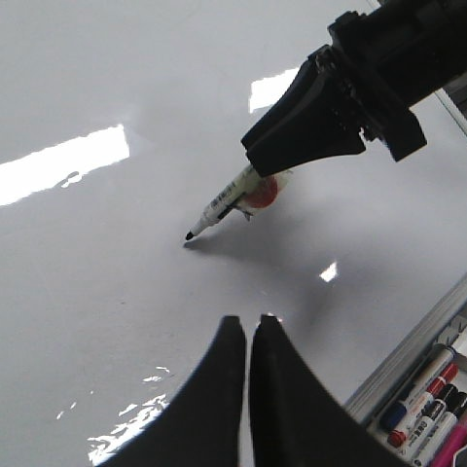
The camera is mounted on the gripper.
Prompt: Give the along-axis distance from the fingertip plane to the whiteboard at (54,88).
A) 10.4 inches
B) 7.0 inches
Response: A)

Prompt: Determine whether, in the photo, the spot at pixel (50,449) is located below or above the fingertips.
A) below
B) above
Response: A)

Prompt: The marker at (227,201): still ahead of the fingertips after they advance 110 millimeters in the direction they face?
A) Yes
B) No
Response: A)

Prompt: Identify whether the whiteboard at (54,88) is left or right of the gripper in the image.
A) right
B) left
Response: B)

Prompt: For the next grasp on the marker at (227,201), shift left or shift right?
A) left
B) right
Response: A)

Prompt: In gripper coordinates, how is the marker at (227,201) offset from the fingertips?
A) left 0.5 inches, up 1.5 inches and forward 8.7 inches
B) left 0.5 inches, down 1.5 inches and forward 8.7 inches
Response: B)

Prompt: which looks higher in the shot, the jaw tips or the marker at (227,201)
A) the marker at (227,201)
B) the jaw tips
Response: A)

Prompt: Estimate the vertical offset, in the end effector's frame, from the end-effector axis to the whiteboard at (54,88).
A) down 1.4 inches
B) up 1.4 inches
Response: B)

